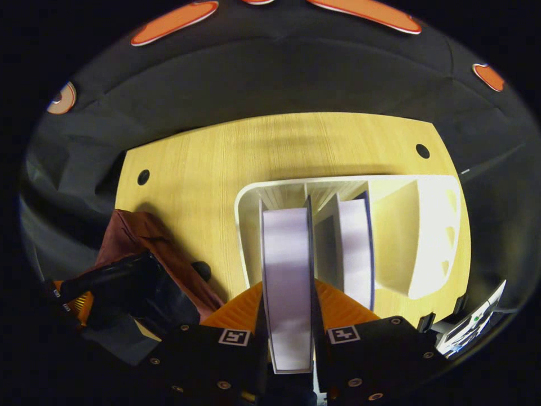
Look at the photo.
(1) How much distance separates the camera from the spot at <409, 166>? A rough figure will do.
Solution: roughly 36 cm
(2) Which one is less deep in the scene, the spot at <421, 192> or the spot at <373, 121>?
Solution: the spot at <421, 192>
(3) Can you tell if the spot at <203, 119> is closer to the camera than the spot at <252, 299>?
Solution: nope
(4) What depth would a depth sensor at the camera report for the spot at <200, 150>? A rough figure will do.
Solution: roughly 44 cm
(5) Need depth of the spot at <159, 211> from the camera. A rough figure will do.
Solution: roughly 42 cm
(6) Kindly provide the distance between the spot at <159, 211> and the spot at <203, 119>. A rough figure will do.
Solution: roughly 29 cm
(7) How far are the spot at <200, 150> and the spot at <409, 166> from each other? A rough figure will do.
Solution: roughly 56 cm
